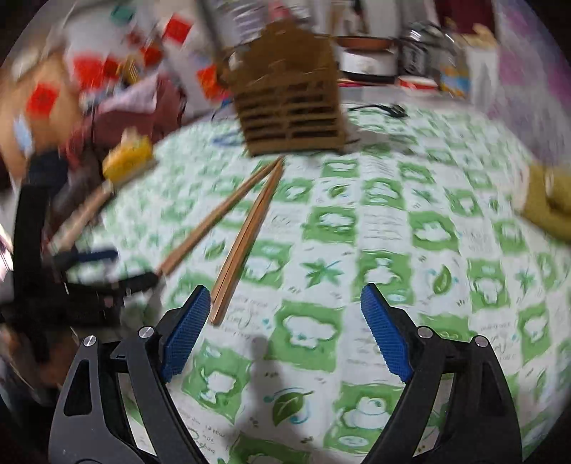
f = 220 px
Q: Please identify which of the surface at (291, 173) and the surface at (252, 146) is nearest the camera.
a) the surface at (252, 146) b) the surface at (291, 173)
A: b)
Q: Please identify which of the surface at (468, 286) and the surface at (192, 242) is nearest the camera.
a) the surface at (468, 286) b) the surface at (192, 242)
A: a)
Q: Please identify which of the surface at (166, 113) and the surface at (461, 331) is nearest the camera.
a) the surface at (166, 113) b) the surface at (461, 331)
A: b)
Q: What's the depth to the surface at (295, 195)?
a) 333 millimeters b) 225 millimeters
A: b)
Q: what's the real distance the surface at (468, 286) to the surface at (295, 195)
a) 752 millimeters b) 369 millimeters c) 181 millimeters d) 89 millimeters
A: c)
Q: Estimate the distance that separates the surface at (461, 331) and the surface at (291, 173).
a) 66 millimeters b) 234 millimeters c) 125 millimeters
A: b)
